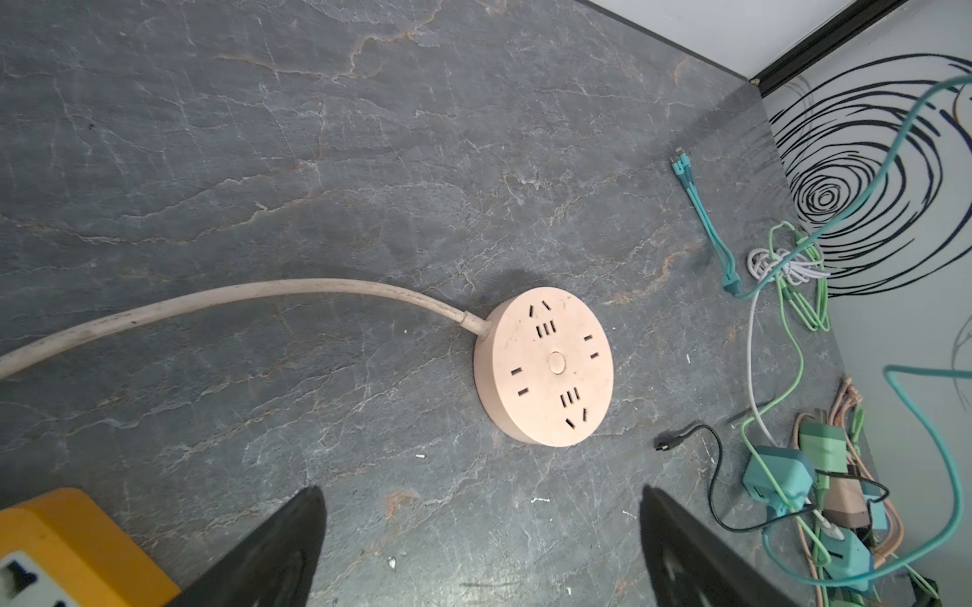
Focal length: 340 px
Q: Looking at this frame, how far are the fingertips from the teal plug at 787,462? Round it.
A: Approx. 14 inches
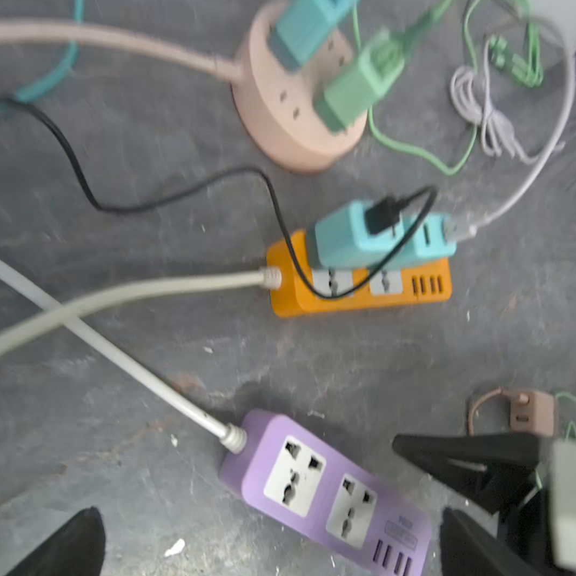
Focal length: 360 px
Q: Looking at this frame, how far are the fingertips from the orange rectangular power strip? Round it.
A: Approx. 9 inches
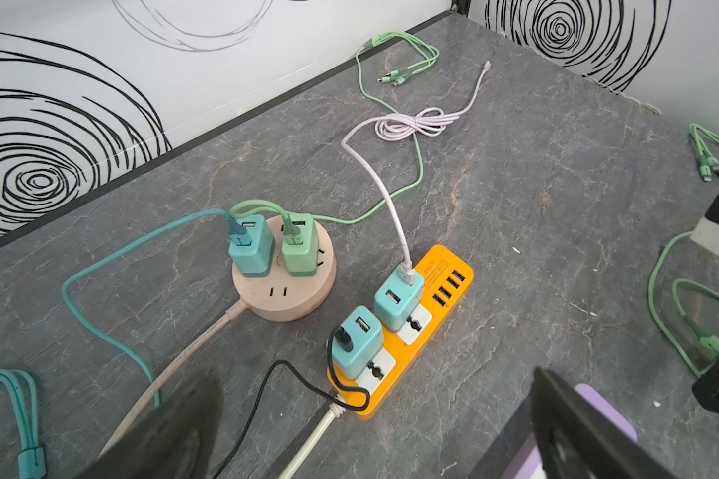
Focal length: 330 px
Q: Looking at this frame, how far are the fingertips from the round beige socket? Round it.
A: Approx. 9 inches
